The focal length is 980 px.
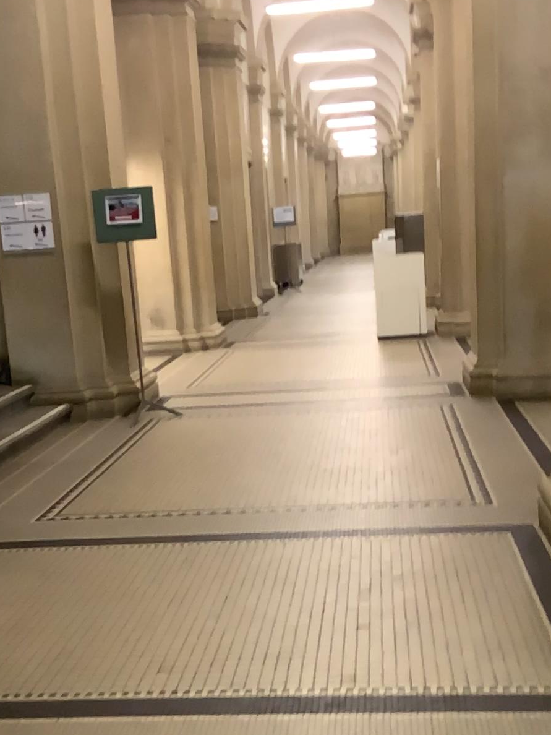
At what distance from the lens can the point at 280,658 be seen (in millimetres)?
3322

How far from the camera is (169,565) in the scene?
14.2 ft

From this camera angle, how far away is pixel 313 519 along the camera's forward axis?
4.83 meters

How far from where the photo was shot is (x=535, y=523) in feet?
14.8

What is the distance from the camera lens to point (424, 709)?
2.91 metres

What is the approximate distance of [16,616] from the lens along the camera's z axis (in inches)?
150

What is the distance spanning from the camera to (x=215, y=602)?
3.87m

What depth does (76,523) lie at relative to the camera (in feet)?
16.2

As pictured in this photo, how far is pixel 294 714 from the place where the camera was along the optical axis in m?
2.94
